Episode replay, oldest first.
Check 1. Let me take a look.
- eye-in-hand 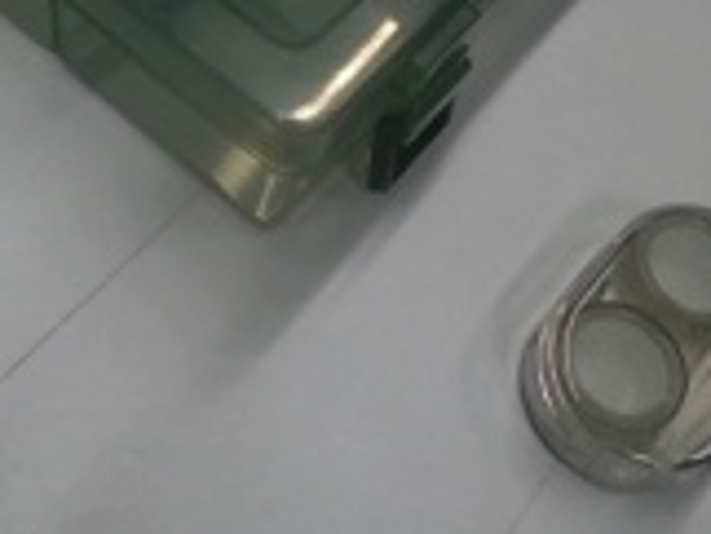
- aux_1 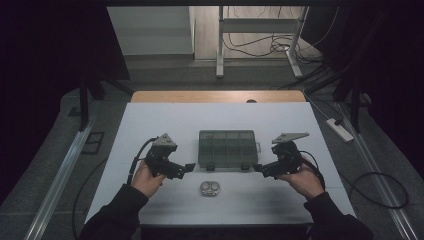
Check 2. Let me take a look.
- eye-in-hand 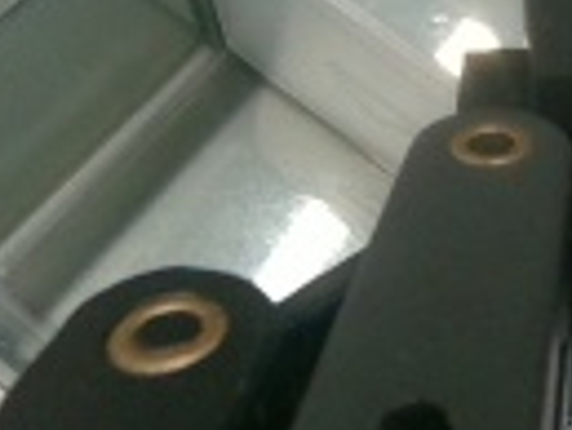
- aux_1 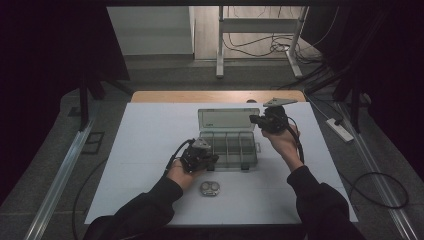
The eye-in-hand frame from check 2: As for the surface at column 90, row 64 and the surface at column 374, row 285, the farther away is the surface at column 90, row 64.
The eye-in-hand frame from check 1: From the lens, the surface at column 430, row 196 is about 21.9 centimetres away.
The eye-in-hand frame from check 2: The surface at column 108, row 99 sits 14.2 centimetres from the camera.
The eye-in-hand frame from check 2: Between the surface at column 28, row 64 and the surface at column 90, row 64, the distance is 1.2 centimetres.
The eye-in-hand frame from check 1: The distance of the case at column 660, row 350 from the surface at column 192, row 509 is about 9.6 centimetres.
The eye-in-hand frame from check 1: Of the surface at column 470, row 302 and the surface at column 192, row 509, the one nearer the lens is the surface at column 192, row 509.
